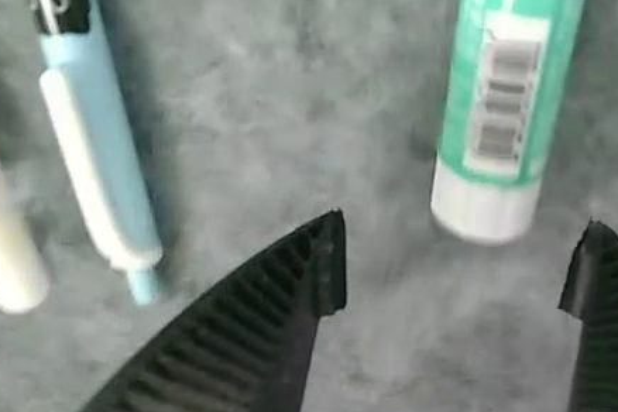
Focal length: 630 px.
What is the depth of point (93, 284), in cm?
15.0
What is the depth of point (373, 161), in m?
0.133
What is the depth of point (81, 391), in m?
0.167
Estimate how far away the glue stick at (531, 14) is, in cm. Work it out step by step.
Real size: about 1.9 cm
Edges: (460, 2), (577, 23)
Size in pixels = sqrt((577 - 460)^2 + (23 - 2)^2) = 119 px
Distance from the camera = focal length * real size / size in pixels = 630 * 1.9 / 119 = 10.1 cm
